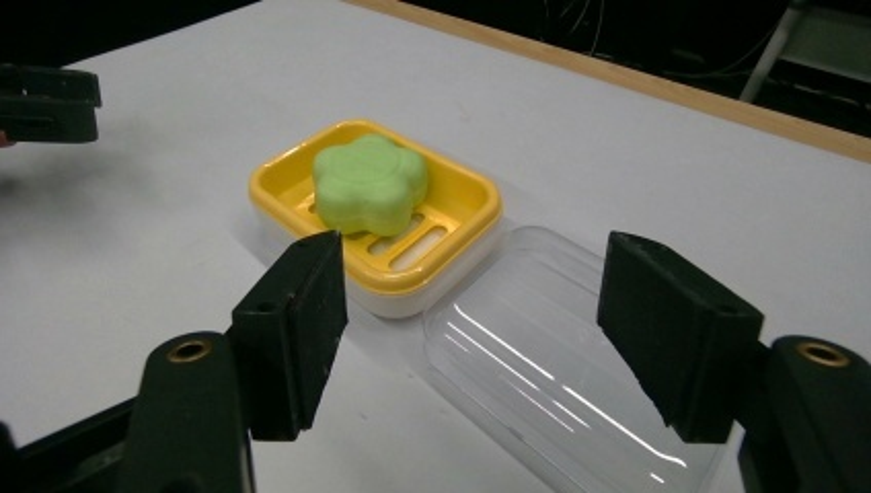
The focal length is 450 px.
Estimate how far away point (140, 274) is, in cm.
25.3
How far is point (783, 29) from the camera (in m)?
1.375
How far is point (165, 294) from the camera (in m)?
0.243
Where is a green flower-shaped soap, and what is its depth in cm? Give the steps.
Location: (370, 171)
Edges: (315, 184), (426, 184)
Size in pixels = 426 − 315 = 111 px
Real size ≈ 6.0 cm
Depth = focal length × real size / size in pixels = 450 × 6.0 / 111 = 24.3 cm
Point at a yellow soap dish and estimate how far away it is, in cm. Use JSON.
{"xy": [459, 237], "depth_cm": 21.8}
